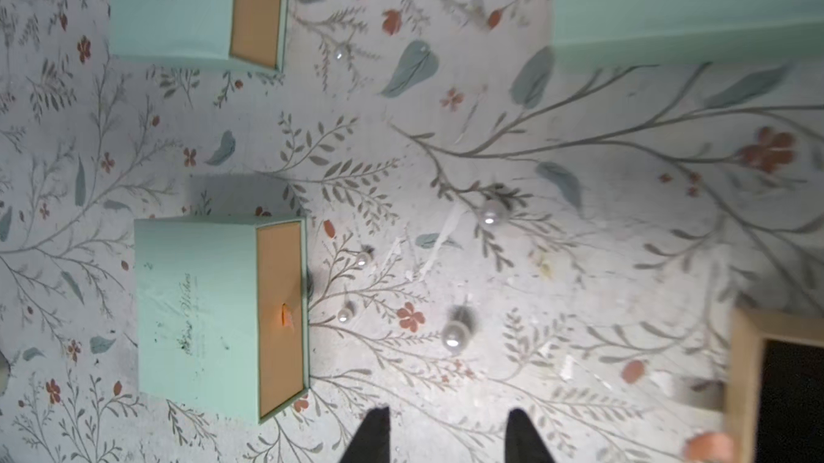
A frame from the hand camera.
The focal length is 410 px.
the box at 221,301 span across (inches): 4
